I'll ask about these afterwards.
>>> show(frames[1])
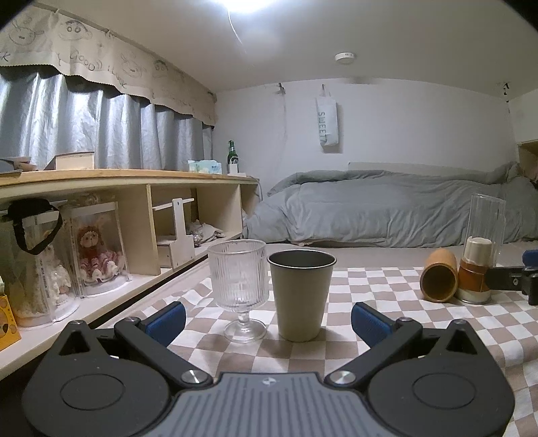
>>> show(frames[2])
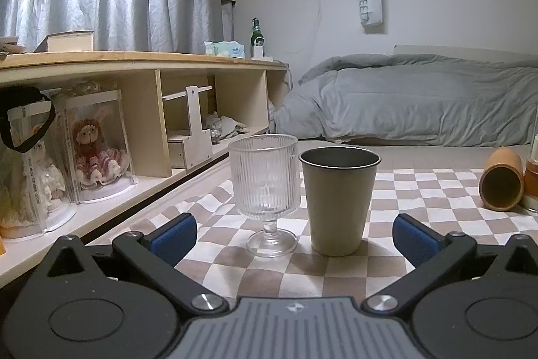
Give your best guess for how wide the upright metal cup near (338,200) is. Around 6.6 centimeters across.
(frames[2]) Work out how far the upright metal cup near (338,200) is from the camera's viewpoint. 28.1 centimeters from the camera.
